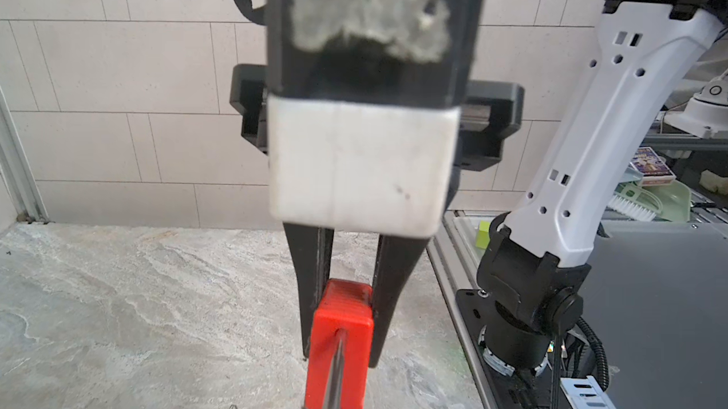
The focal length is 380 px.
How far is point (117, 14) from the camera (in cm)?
58.3
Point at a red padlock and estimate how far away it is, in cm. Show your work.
Pixel: (344, 311)
Edges: (309, 349), (368, 357)
Span in pixels = sqrt((368 - 309)**2 + (357 - 349)**2) = 60 px
Real span ~ 2.0 cm
Distance from the camera = focal length * real span / span in pixels = 380 * 2.0 / 60 = 12.7 cm
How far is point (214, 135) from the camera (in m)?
0.671
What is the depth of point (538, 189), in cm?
34.5
